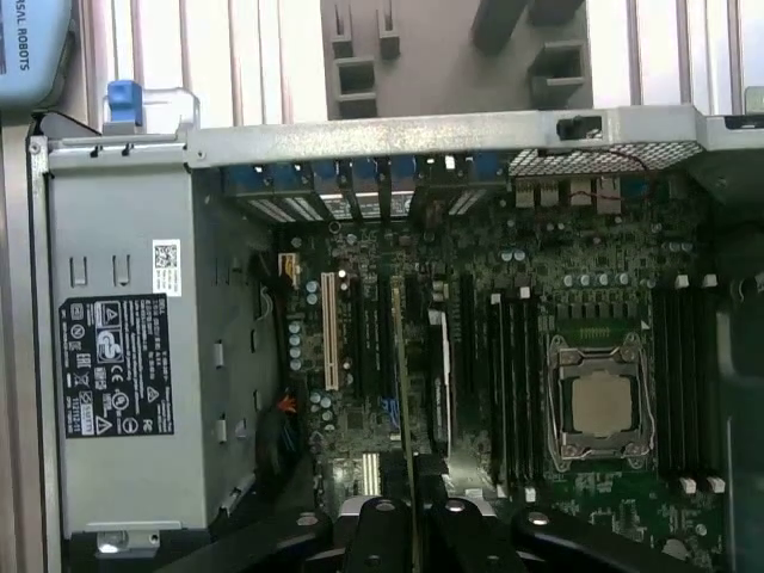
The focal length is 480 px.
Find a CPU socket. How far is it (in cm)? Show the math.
Location: (598, 396)
Opposite edges: (598, 348), (602, 458)
Size in the image = sqrt((602 - 598)**2 + (458 - 348)**2) = 110 px
Actual size ~ 8.2 cm
Depth = focal length * actual size / size in the image = 480 * 8.2 / 110 = 35.8 cm
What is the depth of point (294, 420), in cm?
33.5
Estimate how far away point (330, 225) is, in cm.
35.6
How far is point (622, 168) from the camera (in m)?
0.311
